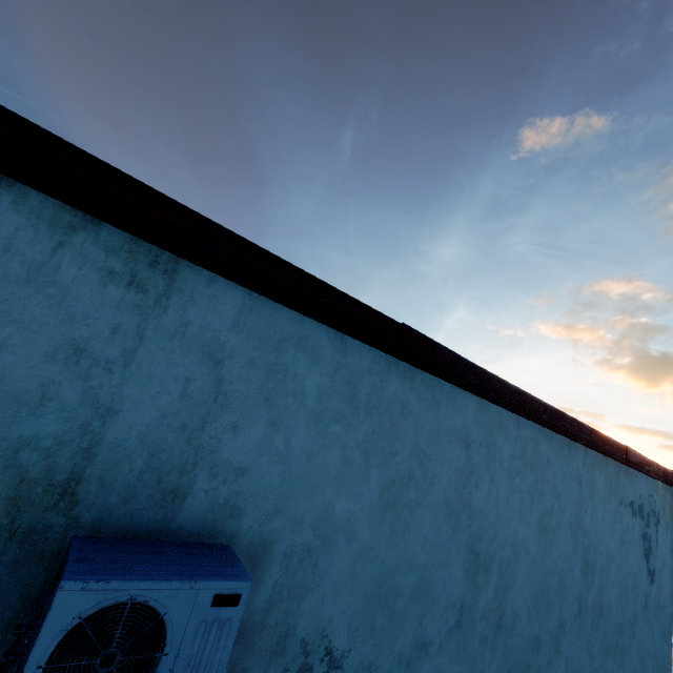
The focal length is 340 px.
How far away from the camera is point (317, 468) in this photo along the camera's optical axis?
2334mm

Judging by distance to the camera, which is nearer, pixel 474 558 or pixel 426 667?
pixel 426 667

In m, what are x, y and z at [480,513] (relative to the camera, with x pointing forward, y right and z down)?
(3.29, 1.40, 1.73)

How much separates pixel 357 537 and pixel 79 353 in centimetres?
216

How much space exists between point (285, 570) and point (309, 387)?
1.17 meters

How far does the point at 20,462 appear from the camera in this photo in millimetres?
1514

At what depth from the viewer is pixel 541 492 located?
3.92 meters

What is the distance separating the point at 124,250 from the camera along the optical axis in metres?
1.78

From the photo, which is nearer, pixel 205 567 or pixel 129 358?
pixel 205 567

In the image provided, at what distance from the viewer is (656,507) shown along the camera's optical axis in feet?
19.8

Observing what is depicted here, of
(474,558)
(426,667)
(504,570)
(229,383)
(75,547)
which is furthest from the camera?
(504,570)

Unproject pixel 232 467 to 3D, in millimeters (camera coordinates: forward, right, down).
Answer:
(2021, -622, 786)

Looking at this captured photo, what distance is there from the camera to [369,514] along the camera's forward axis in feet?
8.39

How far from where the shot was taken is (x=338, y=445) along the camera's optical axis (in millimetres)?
2438

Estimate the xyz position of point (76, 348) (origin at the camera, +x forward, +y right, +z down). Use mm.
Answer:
(1646, -1273, 59)

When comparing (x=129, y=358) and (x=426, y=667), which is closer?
(x=129, y=358)

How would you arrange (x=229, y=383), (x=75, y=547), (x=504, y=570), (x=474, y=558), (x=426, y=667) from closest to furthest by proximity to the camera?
(x=75, y=547)
(x=229, y=383)
(x=426, y=667)
(x=474, y=558)
(x=504, y=570)

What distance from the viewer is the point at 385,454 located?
2676mm

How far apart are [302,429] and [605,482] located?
513 centimetres

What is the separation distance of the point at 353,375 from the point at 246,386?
828 millimetres

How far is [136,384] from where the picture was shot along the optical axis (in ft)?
5.82

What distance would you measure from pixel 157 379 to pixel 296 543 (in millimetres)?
1388

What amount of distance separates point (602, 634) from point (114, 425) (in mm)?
6605
